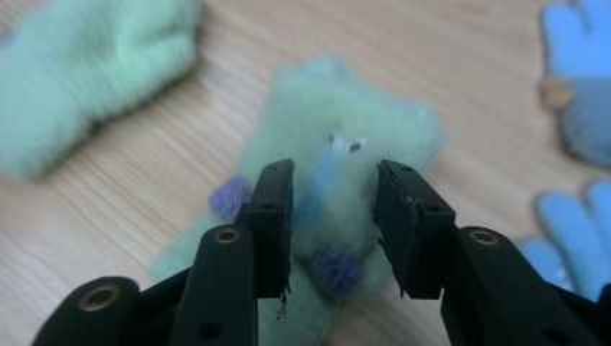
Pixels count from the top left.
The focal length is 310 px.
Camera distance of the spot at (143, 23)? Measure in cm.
Around 13.2 cm.
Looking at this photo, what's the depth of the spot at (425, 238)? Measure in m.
It's 0.069 m away.
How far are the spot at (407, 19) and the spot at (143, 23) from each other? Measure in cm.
About 13.5 cm.
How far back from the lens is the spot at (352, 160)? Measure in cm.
Depth: 9.2 cm.
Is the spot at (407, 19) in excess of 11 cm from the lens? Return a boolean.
True
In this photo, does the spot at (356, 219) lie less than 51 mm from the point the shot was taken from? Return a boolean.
False
